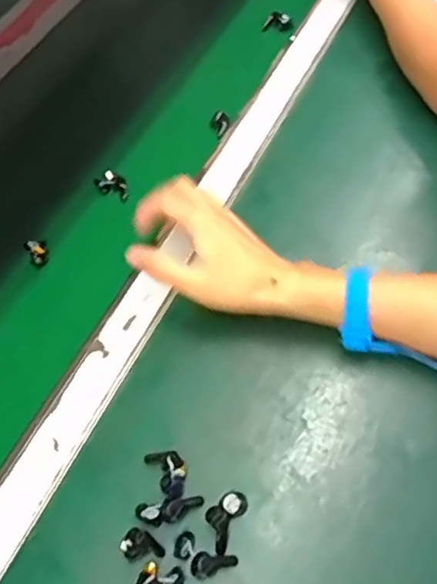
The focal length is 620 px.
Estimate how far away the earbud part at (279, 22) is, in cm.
75.6
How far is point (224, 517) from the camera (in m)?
0.423
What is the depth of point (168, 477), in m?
0.443
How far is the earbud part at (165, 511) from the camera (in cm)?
43.4
